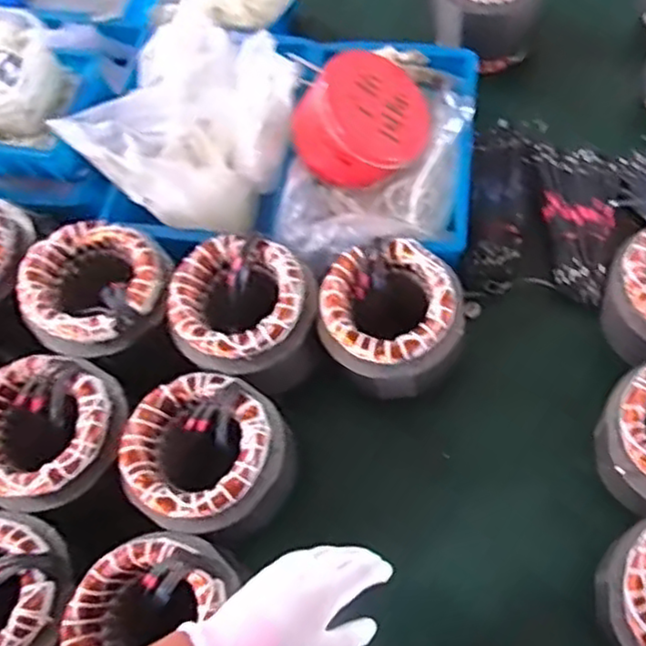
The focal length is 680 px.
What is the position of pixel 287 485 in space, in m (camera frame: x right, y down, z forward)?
(-0.033, 0.173, 0.734)

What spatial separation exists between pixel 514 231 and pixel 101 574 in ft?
1.835

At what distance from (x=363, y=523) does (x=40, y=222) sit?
50.5 cm

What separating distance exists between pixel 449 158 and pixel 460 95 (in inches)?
3.16

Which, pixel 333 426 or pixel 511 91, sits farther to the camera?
pixel 511 91

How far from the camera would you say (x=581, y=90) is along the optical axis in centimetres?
91.0

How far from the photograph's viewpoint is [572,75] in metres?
0.902

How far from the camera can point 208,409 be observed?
0.674 metres

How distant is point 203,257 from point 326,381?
0.622 feet

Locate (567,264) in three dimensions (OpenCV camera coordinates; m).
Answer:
(0.290, -0.070, 0.770)

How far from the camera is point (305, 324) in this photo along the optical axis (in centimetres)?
71.3

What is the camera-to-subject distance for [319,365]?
79.0 cm

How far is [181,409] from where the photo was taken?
70.2 centimetres

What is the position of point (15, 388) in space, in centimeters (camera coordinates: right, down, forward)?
(-28.8, 6.5, 72.4)

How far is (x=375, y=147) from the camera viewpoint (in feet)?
2.579

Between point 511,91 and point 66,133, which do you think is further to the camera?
point 511,91

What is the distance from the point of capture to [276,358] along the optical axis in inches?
27.98

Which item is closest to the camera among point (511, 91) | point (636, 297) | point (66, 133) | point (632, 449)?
point (632, 449)

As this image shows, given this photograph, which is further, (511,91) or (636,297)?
(511,91)

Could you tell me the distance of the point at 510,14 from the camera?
859mm

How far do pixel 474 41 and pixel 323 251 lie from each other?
14.92 inches

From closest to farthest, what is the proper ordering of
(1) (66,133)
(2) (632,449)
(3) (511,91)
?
(2) (632,449) < (1) (66,133) < (3) (511,91)

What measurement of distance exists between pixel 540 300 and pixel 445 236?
0.491ft
